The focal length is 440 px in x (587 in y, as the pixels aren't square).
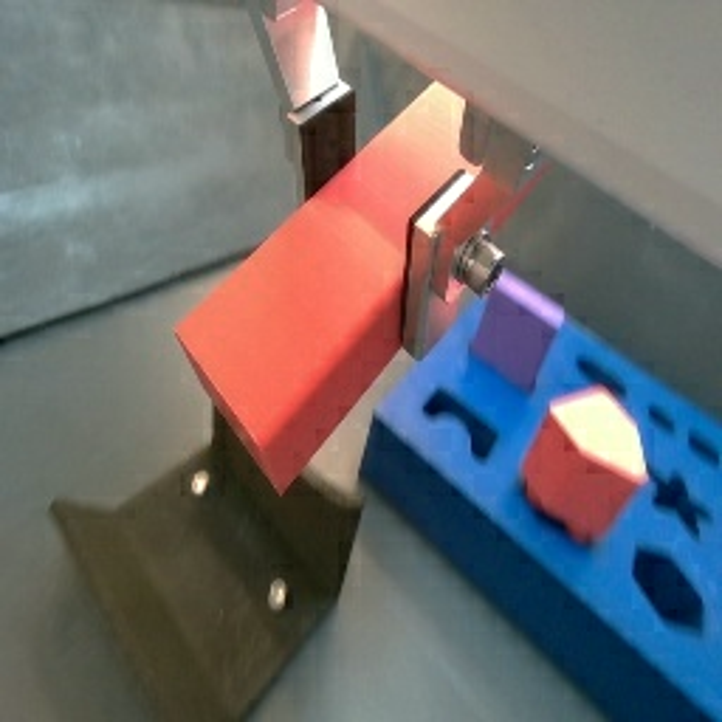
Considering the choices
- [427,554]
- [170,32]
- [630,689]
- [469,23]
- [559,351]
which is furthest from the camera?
[170,32]

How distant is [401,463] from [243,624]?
4.82 inches

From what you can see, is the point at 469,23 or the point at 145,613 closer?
the point at 469,23

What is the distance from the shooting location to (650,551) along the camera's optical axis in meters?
0.277

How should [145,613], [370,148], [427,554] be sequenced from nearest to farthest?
[370,148] → [145,613] → [427,554]

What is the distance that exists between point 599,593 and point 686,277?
34.9 cm

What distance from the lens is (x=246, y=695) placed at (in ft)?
0.719

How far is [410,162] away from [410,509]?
0.670ft

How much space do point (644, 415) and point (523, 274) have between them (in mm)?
234

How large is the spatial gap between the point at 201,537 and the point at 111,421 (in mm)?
102

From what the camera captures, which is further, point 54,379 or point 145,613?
point 54,379

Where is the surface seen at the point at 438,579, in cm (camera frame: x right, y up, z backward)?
(5.6, -10.8, -28.8)

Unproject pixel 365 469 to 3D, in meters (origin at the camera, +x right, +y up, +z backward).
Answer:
(0.009, -0.059, -0.320)

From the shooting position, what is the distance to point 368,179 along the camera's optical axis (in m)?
0.142

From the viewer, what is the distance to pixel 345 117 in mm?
145

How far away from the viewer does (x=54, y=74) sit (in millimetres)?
368

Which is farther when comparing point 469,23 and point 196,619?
point 196,619

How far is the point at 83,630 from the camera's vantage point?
0.227 metres

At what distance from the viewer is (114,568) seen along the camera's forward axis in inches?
8.77

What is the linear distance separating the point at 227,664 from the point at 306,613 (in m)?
0.046

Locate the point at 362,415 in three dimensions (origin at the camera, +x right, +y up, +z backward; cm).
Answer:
(0.8, -3.4, -36.4)

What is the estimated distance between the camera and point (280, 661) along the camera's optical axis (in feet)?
0.760

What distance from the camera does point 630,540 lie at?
0.275 meters
